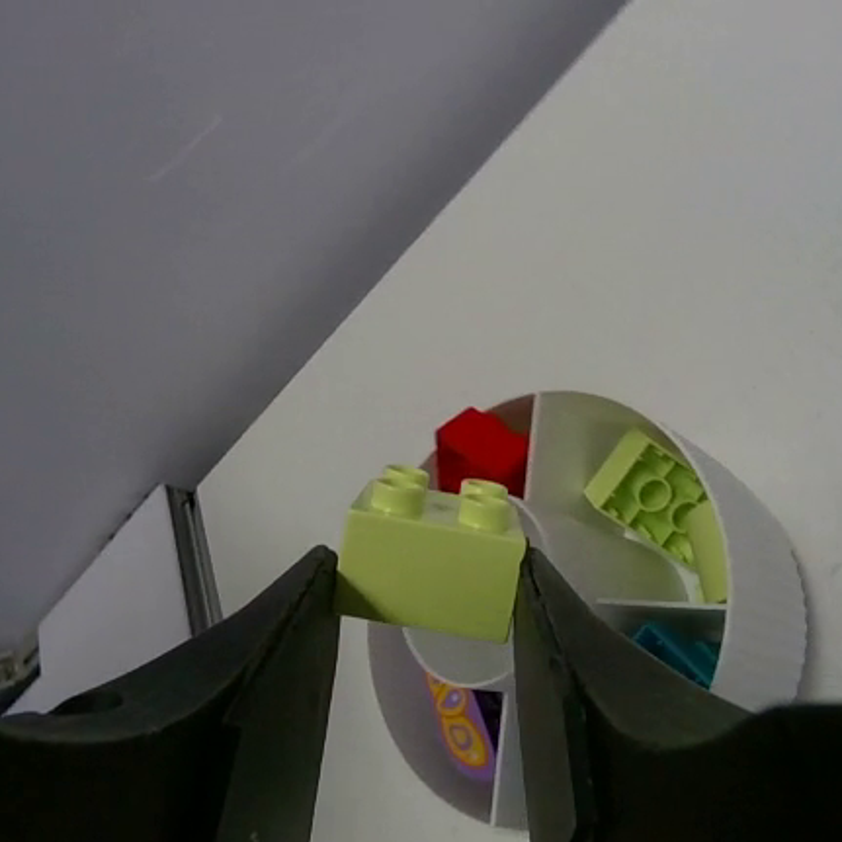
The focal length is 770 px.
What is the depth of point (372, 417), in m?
0.482
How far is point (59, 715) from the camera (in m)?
0.069
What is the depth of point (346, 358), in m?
0.515
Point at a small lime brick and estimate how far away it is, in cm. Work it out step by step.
Pixel: (428, 557)
Opposite edges: (344, 534), (518, 568)
Size in the image = sqrt((518 - 344)^2 + (568 - 534)^2) = 177 px
Physical size ≈ 3.1 cm
Depth = focal length * physical size / size in the image = 770 * 3.1 / 177 = 13.5 cm
